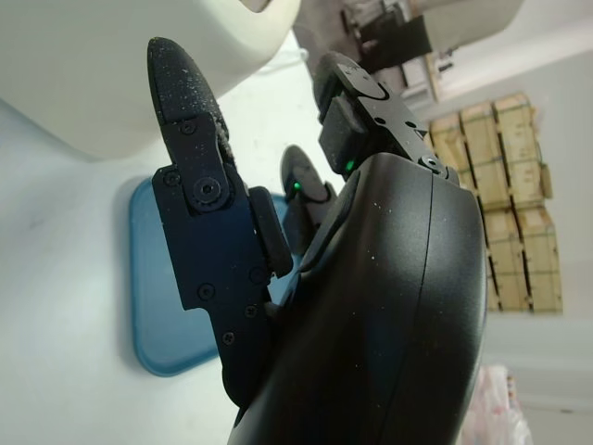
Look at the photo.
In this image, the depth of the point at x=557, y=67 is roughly 9.2 feet.
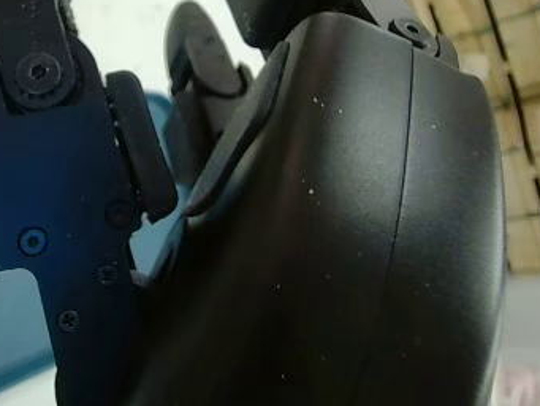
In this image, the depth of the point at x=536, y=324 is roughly 13.7 feet.
